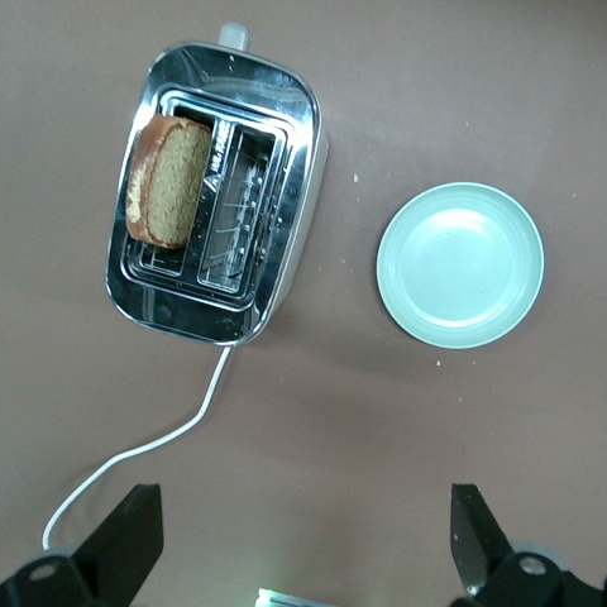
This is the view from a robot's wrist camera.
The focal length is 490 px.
Q1. Find the gripper-frame vertical offset from the pointing axis to the slice at (171, 154). Measure in millimetres. Roughly is fine. Use a full sentence.
A1. For the arm to point straight at the slice at (171, 154), its up/down shift in the gripper's own frame is 163 mm up.

Q2. In the direction the gripper is pointing, how far off is the slice at (171, 154) (millimetres)? Roughly is fine. Use a full sentence.
A2. Looking down the gripper's axis, the fingertips are behind the slice at (171, 154) by 231 mm.

Q3. Tell me the sideways distance I'd have to cover to line up with the slice at (171, 154). Measure in millimetres. Roughly is fine. Use a full sentence.
A3. The left-right offset of the slice at (171, 154) with respect to the end effector is 121 mm left.

